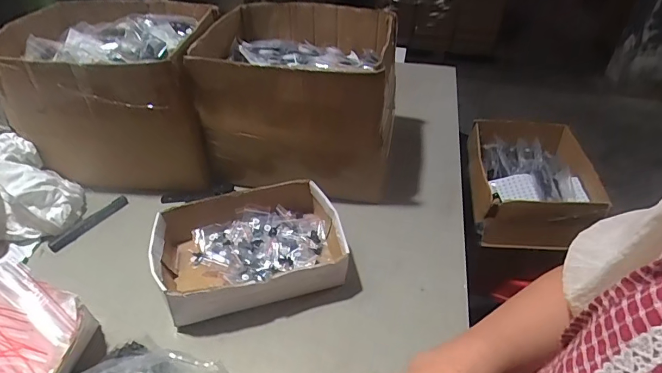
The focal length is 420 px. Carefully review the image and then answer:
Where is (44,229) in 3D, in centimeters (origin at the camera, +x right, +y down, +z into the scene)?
(-44.4, 6.7, 64.4)

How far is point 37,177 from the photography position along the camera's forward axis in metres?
0.66

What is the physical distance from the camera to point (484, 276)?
3.259ft

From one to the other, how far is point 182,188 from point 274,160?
6.83 inches

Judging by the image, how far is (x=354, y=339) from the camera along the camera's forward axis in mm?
532

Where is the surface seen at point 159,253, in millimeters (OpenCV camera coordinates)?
(-233, 90, 564)

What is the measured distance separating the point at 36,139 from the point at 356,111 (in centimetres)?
54.2

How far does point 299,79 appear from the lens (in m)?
0.59

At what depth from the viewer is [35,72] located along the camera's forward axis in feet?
2.02

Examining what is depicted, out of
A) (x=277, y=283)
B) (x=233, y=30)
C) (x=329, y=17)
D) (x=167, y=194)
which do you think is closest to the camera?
(x=277, y=283)

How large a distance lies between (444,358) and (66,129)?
0.67 metres

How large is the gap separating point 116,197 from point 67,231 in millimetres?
94

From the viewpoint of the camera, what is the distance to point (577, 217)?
862 millimetres

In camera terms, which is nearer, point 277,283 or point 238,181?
point 277,283

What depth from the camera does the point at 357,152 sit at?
675 millimetres

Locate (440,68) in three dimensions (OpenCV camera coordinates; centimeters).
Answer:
(32.0, -34.5, 121.5)

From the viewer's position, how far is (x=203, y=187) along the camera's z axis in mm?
741

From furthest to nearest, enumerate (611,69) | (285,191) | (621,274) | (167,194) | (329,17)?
(611,69)
(329,17)
(167,194)
(285,191)
(621,274)

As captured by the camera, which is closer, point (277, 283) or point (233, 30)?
point (277, 283)

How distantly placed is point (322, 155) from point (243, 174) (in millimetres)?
178

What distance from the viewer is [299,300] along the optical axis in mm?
564

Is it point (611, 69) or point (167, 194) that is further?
point (611, 69)

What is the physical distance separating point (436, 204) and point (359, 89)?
259mm
